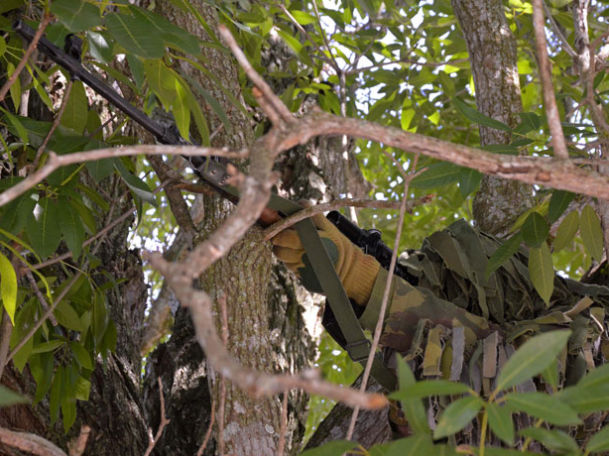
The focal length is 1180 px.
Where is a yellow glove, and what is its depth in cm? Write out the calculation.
Pixel: (339, 254)
Endpoints: (275, 236), (374, 281)
Apparent size = √((374 − 275)² + (281 − 236)²) = 109 px
Actual size ≈ 19.4 cm
Distance = focal length × actual size / apparent size = 1180 × 19.4 / 109 = 210.0 cm
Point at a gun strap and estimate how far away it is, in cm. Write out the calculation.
Pixel: (336, 295)
Endpoints: (273, 194), (390, 391)
Apparent size = √((390 − 273)² + (391 − 194)²) = 229 px
Actual size ≈ 39.6 cm
Distance = focal length × actual size / apparent size = 1180 × 39.6 / 229 = 204.1 cm
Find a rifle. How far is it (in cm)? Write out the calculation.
Pixel: (275, 207)
Endpoints: (16, 20), (394, 377)
Apparent size = √((394 − 16)² + (377 − 20)²) = 520 px
Actual size ≈ 89.8 cm
Distance = focal length × actual size / apparent size = 1180 × 89.8 / 520 = 203.8 cm
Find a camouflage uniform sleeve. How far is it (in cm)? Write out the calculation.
Pixel: (416, 313)
Endpoints: (366, 304), (492, 329)
Apparent size = √((492 − 366)² + (329 − 304)²) = 128 px
Actual size ≈ 22.9 cm
Distance = focal length × actual size / apparent size = 1180 × 22.9 / 128 = 211.1 cm
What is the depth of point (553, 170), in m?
1.400
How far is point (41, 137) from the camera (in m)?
2.069
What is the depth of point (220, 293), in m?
2.053
